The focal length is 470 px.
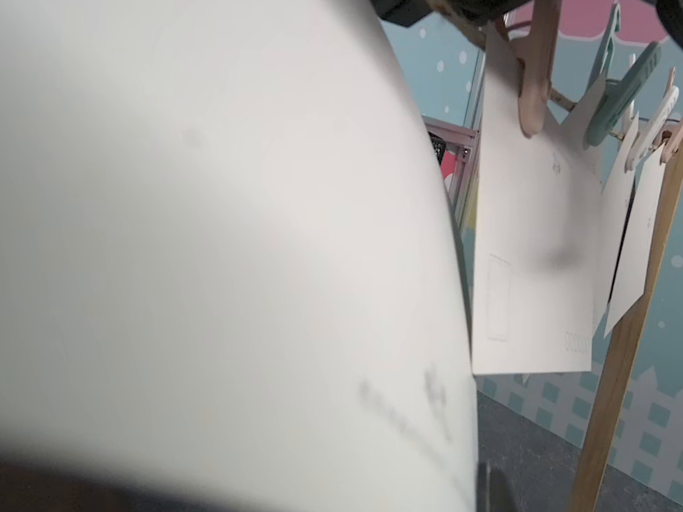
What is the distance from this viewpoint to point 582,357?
18.0 cm

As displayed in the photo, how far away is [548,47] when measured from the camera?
0.393ft

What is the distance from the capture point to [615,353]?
43.0 cm

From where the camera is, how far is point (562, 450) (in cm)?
70.4

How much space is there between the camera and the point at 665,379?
0.65 m

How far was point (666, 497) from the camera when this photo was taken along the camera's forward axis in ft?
2.01
